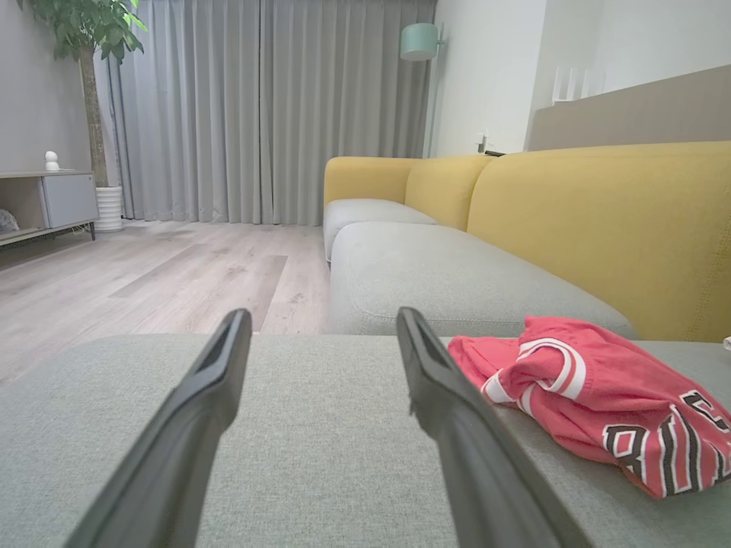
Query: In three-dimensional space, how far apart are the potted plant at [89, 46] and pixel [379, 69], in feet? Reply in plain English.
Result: Somewhere around 7.8 ft.
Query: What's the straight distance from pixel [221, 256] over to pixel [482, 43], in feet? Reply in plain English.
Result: 7.0 ft or so.
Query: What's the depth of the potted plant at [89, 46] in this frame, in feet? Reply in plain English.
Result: I'd say 8.4 ft.
